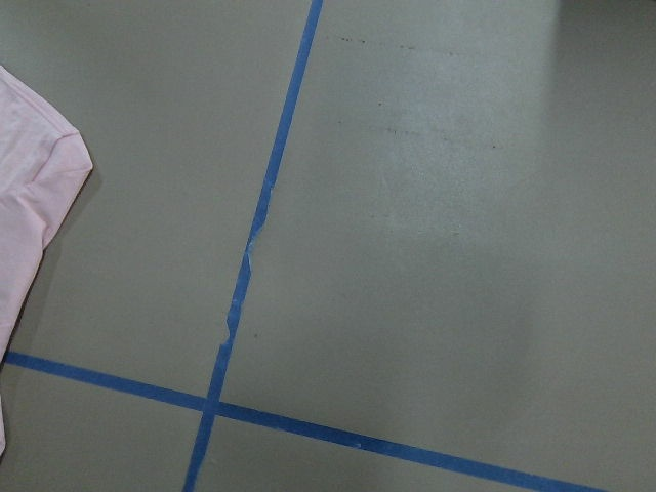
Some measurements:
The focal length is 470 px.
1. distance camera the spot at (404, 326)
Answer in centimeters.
about 35.7 centimeters
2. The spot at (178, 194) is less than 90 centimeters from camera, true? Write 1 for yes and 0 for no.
1
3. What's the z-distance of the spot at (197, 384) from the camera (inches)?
about 14.1 inches
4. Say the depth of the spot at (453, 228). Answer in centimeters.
about 37.1 centimeters
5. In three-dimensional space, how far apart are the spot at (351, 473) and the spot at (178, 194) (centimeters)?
about 25.5 centimeters
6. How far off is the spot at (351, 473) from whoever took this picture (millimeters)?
about 336 millimeters
